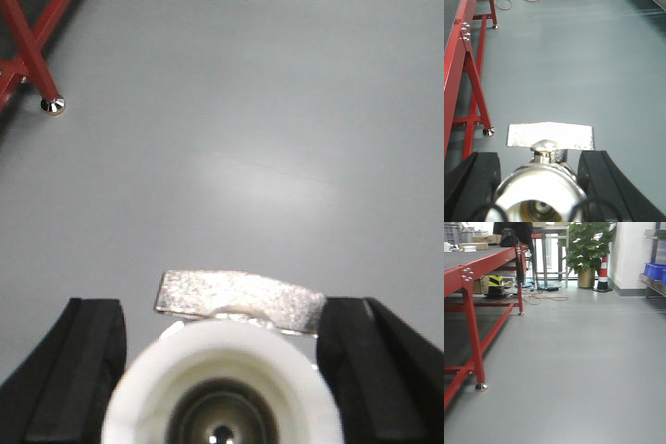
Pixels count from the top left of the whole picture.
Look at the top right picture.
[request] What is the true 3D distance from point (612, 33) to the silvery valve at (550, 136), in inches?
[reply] 88.2 in
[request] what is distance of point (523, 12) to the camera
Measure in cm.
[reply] 236.4 cm
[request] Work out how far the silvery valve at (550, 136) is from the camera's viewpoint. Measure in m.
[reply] 0.213 m
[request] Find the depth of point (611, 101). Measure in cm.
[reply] 168.3 cm
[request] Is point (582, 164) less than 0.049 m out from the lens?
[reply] Nope
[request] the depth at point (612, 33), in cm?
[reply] 224.4 cm
